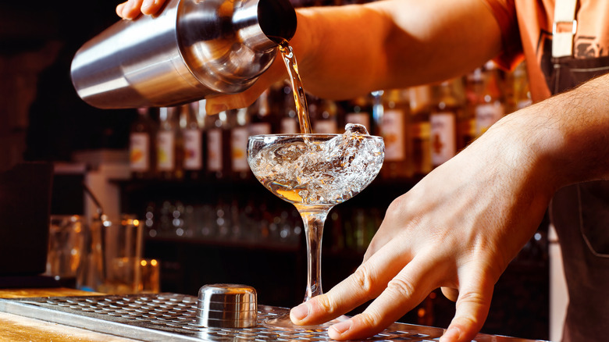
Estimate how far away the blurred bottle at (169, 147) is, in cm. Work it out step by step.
Opposite edges: (168, 107), (169, 179)
Actual size: about 39.0 cm
Apparent size = sqrt((169 - 168)^2 + (179 - 107)^2) = 72 px
Focal length: about 680 px
Depth = focal length * actual size / apparent size = 680 * 39.0 / 72 = 368.3 cm
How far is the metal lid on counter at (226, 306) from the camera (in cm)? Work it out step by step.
Opposite edges: (197, 306), (257, 306)
Actual size: about 6.7 cm
Apparent size = 257 - 197 = 60 px
Depth = focal length * actual size / apparent size = 680 * 6.7 / 60 = 75.9 cm
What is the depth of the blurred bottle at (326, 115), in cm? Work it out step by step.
Opposite edges: (326, 99), (326, 133)
Actual size: about 15.5 cm
Apparent size = 133 - 99 = 34 px
Depth = focal length * actual size / apparent size = 680 * 15.5 / 34 = 310.0 cm
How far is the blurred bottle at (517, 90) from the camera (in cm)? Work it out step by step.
Opposite edges: (518, 64), (526, 107)
Actual size: about 16.8 cm
Apparent size = sqrt((526 - 518)^2 + (107 - 64)^2) = 44 px
Depth = focal length * actual size / apparent size = 680 * 16.8 / 44 = 259.6 cm
